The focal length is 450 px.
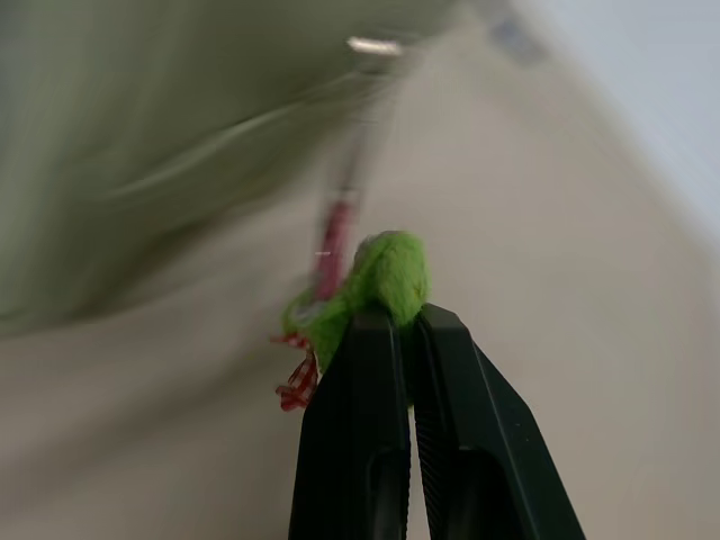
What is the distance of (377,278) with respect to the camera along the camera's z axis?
0.296 ft

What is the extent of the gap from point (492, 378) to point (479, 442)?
0.040ft

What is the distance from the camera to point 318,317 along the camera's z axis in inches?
4.00

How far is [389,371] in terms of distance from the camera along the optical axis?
0.069m

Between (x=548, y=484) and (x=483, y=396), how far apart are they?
14 millimetres

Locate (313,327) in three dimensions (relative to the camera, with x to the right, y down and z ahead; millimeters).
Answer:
(-9, 13, 102)

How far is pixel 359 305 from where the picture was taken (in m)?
0.093

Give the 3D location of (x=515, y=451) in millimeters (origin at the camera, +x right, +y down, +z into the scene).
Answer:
(22, 25, 61)

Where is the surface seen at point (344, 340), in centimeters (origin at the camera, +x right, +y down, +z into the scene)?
(-0.2, 1.2, 7.7)

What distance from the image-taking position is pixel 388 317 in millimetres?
84

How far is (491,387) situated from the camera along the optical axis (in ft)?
0.225

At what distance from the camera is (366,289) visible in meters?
0.093

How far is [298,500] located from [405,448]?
0.051 ft

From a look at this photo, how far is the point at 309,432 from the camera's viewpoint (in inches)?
2.53

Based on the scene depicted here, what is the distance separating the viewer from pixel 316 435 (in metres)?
0.064
